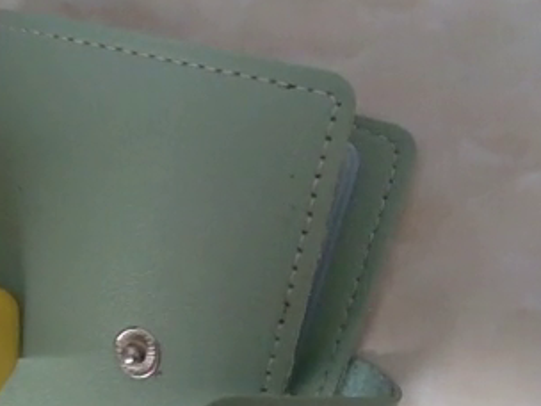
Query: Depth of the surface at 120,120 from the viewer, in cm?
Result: Looks like 11.8 cm.
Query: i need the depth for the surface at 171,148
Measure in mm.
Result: 115 mm, roughly.
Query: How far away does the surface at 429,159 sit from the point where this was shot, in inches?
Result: Depth: 4.9 in.
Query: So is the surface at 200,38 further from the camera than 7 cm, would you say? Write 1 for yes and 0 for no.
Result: 1
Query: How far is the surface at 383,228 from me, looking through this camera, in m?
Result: It's about 0.126 m away.
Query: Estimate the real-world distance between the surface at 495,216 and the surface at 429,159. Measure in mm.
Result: They're about 15 mm apart.
